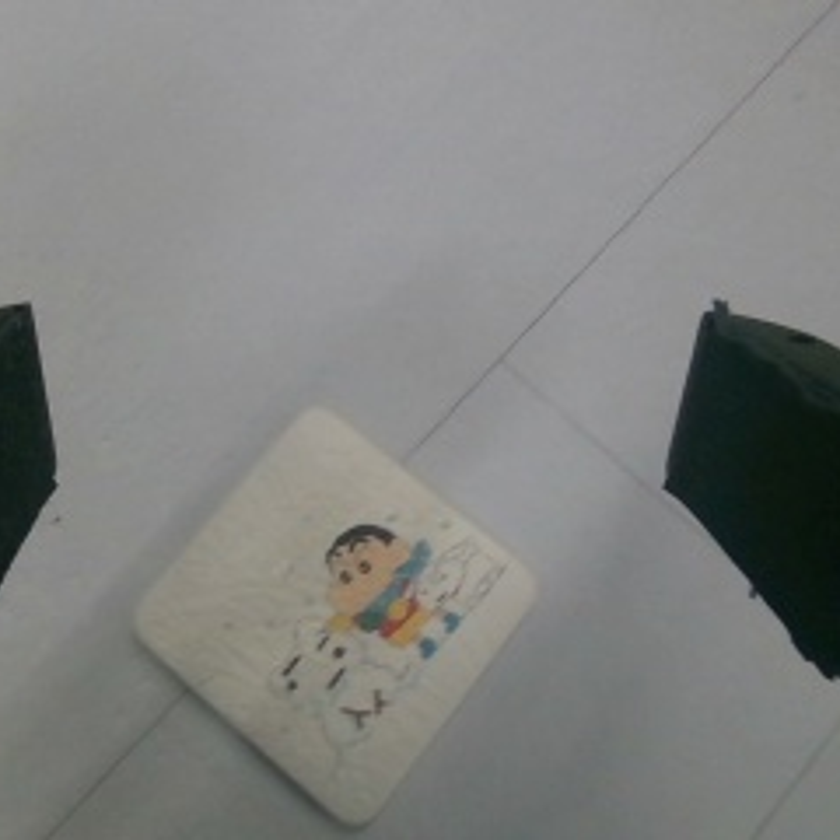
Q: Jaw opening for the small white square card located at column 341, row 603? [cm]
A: approximately 5.6 centimetres
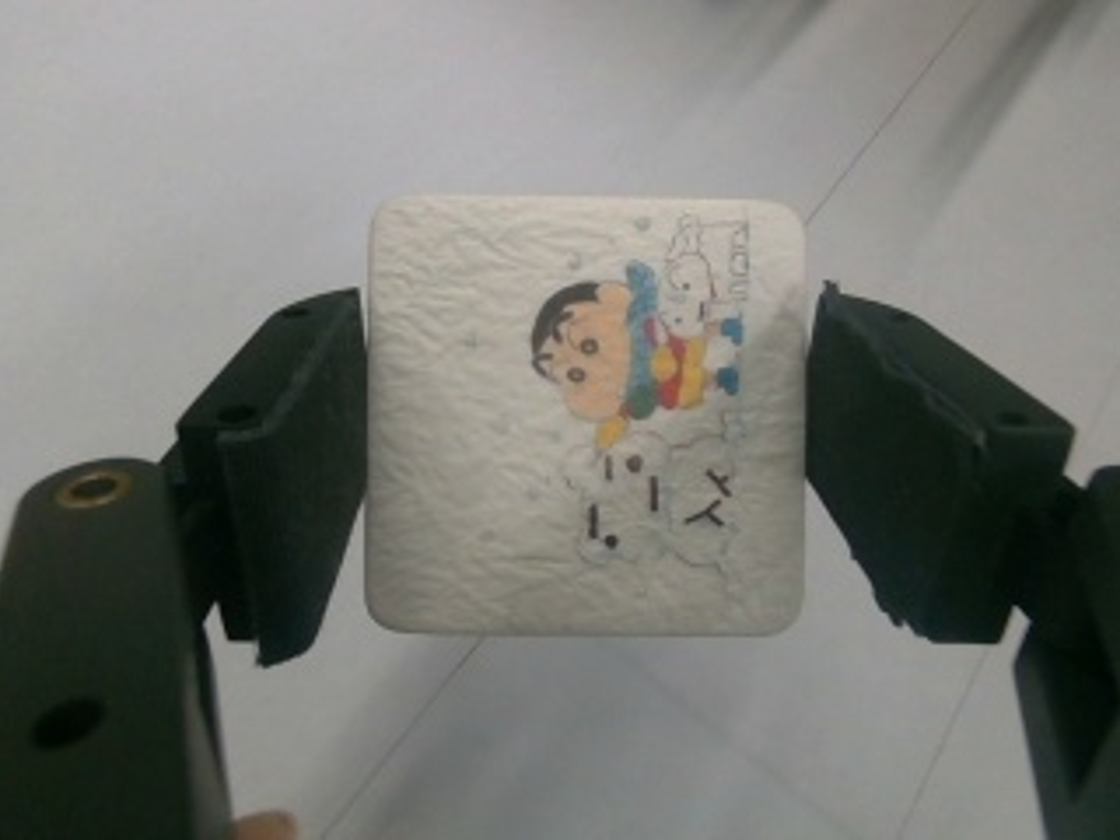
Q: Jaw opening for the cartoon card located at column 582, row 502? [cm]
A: approximately 5.1 centimetres
